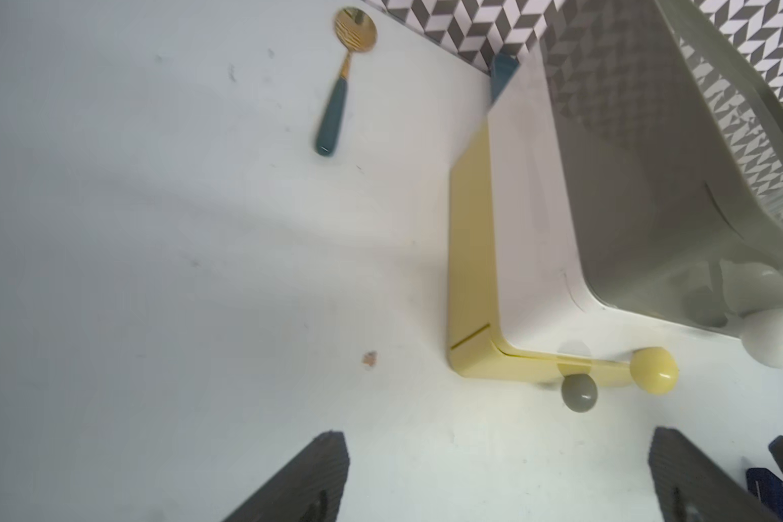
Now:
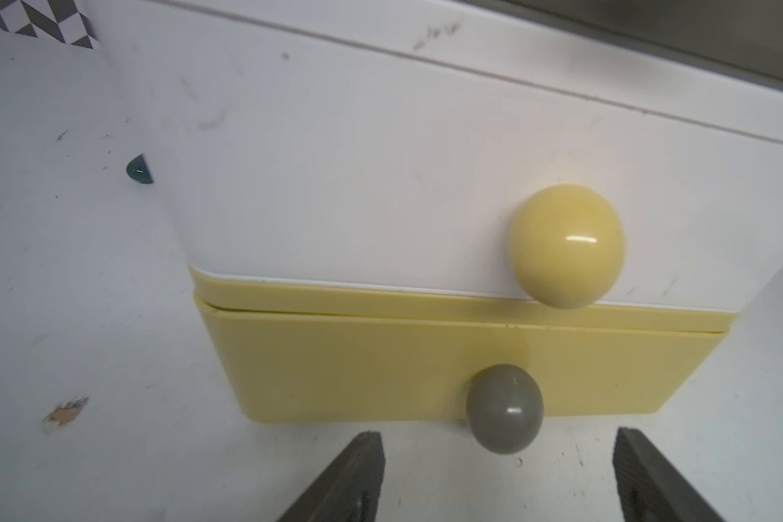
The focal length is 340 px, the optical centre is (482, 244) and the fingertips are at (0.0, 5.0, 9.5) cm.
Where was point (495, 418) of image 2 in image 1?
[576, 397]
